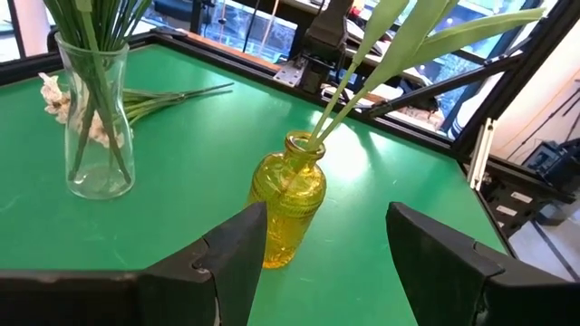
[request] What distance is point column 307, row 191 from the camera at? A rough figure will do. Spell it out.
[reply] Twenty-three centimetres
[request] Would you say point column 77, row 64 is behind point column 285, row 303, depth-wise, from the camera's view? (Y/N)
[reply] N
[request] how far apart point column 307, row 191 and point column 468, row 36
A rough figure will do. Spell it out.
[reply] Fifteen centimetres
